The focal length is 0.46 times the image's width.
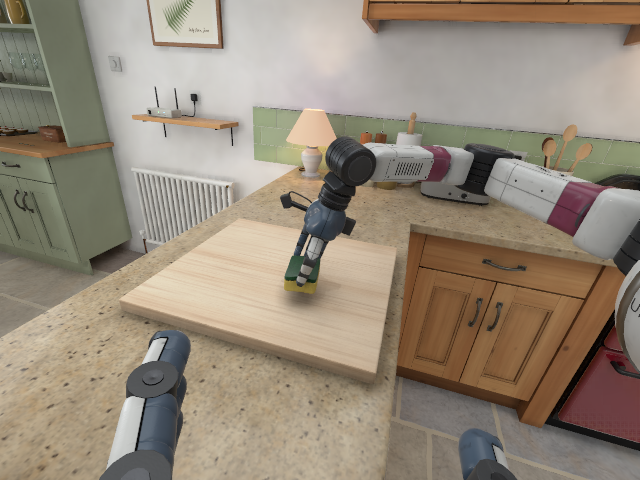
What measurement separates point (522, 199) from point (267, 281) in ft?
1.74

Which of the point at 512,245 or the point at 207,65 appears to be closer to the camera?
the point at 512,245

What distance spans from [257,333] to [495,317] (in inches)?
43.84

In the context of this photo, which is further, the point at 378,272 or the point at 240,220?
the point at 240,220

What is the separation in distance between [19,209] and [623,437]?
11.696ft

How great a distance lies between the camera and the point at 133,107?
2038mm

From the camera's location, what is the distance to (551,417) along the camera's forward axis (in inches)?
55.94

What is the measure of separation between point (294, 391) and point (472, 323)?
3.441ft

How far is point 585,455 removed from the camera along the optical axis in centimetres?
132.7

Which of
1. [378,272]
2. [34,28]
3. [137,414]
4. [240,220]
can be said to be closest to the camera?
[137,414]

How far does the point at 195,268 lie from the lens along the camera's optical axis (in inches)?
28.91

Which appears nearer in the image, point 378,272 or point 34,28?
point 378,272

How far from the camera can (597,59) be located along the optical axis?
1.29m

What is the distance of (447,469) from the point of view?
1.24 m

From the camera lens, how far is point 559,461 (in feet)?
4.26

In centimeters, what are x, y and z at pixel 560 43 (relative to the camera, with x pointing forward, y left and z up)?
(130.3, -101.7, 83.1)

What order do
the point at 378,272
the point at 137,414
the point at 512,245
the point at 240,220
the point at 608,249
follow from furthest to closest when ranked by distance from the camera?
the point at 512,245
the point at 240,220
the point at 378,272
the point at 608,249
the point at 137,414

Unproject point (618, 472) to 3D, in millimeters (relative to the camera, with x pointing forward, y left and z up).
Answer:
(1274, -1234, -961)

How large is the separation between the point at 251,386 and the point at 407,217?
0.91m

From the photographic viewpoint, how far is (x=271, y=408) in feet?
1.52

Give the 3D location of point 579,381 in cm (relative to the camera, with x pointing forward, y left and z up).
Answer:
(124.7, -105.1, -57.3)

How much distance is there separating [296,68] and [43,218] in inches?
76.71

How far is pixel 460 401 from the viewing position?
4.997 feet
